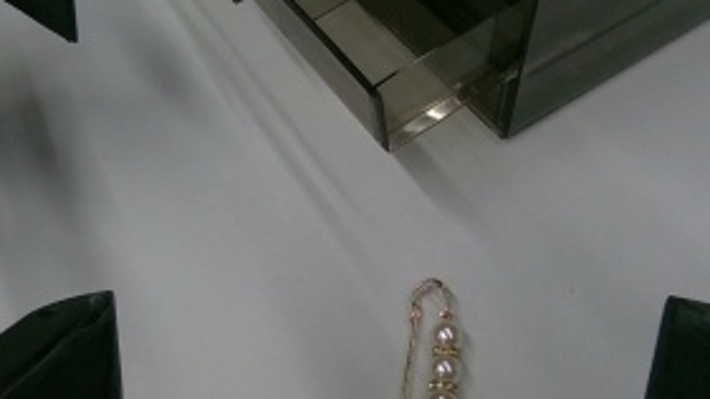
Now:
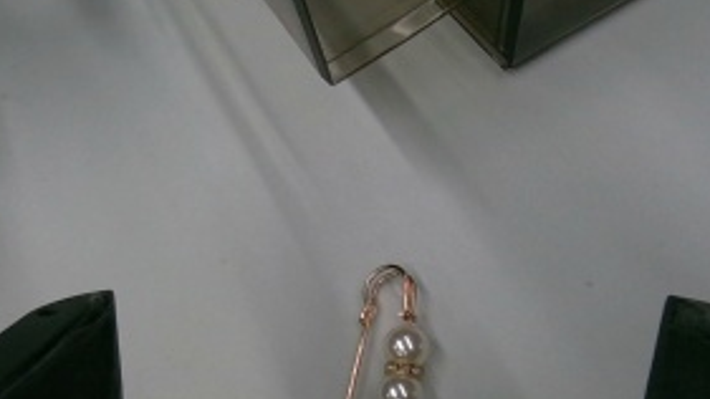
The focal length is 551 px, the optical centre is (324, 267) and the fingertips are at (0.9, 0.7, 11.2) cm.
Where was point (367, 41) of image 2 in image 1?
[413, 123]
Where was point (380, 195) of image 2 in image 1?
[416, 230]
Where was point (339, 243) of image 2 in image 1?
[388, 265]
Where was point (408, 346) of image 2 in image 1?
[449, 335]
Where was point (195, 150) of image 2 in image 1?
[268, 198]
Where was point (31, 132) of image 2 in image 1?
[128, 185]
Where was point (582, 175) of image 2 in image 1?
[566, 214]
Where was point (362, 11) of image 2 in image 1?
[401, 102]
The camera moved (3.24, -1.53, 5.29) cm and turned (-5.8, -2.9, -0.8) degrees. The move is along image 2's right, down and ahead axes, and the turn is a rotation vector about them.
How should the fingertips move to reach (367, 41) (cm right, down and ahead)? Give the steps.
Same point in image 1: (413, 123)
Lens distortion: small
Without the rotation = (413, 123) rotated by (5.8, 2.9, 0.8) degrees = (448, 61)
Parallax in x = 448 - 367 = 81 px
Pixels from centre = 448 - 324 = 124 px
Depth = (focal length · move right - pixels from centre · move ahead) / parallax = (551 · 3.24 - 124 · 5.29) / 81 = (1785.24 - 655.96) / 81 = 1129.28 / 81 = 13.9 cm
Right of the camera = (x - centre x) · depth / focal length = (367 - 324) · 13.9 / 551 = 1.1 cm
Down from the camera = (y - centre y) · depth / focal length = (41 - 267) · 13.9 / 551 = -5.7 cm
Offset = (right, down, depth) - fingertips = (1.1, -5.7, 13.9) - (0.9, 0.7, 11.2) = (0.2, -6.4, 2.7) cm
Would the fingertips close on that exact spot? no
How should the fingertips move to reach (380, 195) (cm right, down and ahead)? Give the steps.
Same point in image 1: (416, 230)
Lens distortion: small
Without the rotation = (416, 230) rotated by (5.8, 2.9, 0.8) degrees = (447, 174)
Parallax in x = 447 - 380 = 67 px
Pixels from centre = 447 - 324 = 123 px
Depth = (focal length · move right - pixels from centre · move ahead) / parallax = (551 · 3.24 - 123 · 5.29) / 67 = (1785.24 - 650.67) / 67 = 1134.57 / 67 = 16.9 cm
Right of the camera = (x - centre x) · depth / focal length = (380 - 324) · 16.9 / 551 = 1.7 cm
Down from the camera = (y - centre y) · depth / focal length = (195 - 267) · 16.9 / 551 = -2.2 cm
Offset = (right, down, depth) - fingertips = (1.7, -2.2, 16.9) - (0.9, 0.7, 11.2) = (0.8, -2.9, 5.7) cm
Would the fingertips close on that exact spot? no
